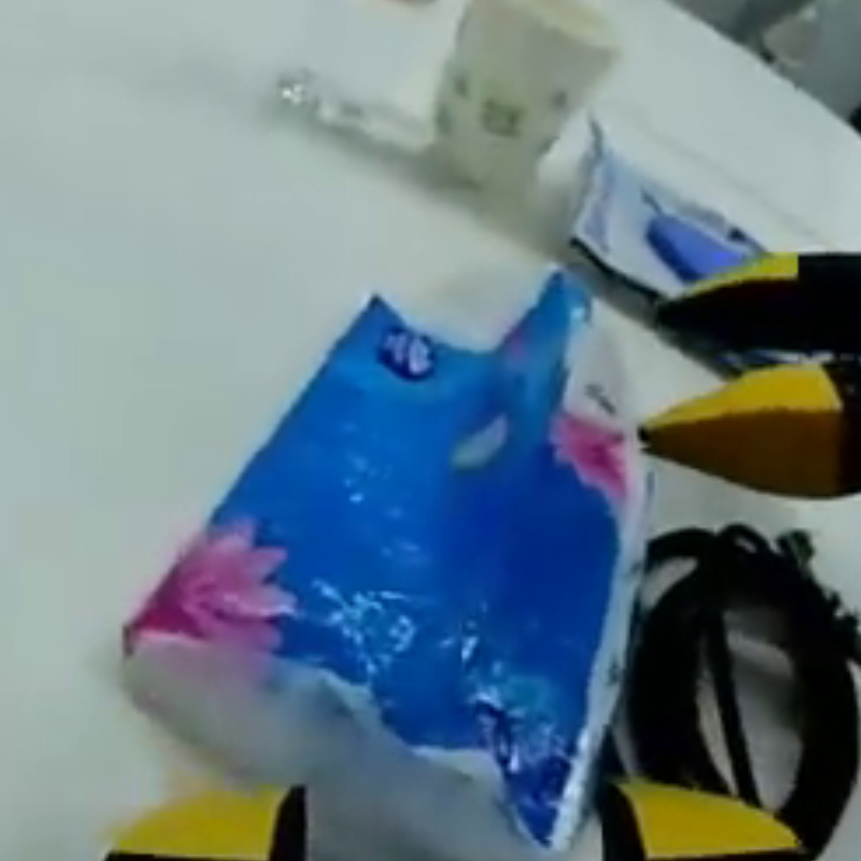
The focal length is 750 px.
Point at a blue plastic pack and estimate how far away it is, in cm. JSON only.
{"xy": [390, 628], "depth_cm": 14.6}
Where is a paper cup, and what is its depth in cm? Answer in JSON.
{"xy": [537, 50], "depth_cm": 27.4}
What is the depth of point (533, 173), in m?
0.319
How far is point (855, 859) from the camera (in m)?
0.189
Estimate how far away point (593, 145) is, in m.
0.344
